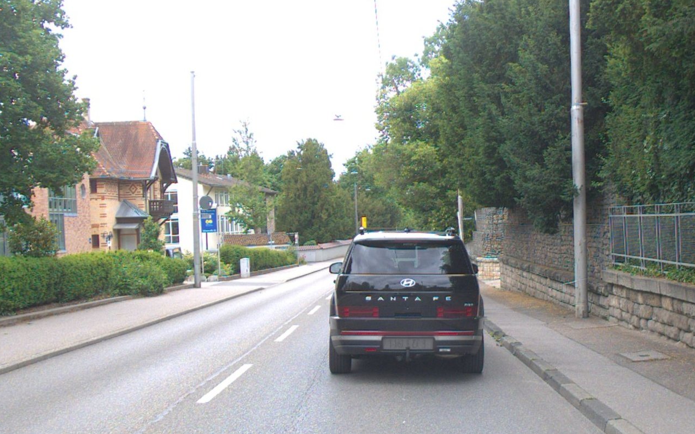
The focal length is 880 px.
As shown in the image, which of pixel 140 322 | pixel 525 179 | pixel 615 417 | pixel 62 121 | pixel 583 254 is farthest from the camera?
pixel 62 121

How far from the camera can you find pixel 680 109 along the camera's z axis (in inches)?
449

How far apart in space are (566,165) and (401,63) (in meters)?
49.5

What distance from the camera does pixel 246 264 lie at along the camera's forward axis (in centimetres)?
5080

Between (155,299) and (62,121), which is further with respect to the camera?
(155,299)

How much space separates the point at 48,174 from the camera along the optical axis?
2302 cm

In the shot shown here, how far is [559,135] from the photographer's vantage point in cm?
1708

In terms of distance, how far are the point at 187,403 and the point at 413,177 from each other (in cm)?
4513

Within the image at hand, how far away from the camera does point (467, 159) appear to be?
2502cm

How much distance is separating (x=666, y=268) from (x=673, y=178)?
1262mm

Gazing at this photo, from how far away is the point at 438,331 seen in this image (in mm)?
9751

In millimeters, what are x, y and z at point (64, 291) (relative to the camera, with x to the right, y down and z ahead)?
(-7750, 1943, 24737)

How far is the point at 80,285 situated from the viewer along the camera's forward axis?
26.0 metres

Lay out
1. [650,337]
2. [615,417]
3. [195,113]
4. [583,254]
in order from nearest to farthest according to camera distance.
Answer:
1. [615,417]
2. [650,337]
3. [583,254]
4. [195,113]

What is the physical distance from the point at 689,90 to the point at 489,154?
33.8 feet

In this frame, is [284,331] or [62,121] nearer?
[284,331]

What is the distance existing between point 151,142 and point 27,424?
59.7 m

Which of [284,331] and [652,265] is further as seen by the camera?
[284,331]

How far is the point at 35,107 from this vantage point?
78.5 ft

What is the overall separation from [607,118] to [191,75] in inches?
1032

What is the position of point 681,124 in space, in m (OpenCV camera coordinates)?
(4.38, -1.16, 11.39)

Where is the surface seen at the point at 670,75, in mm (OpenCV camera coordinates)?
(4258, -1784, 11435)

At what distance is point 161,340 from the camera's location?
16996mm
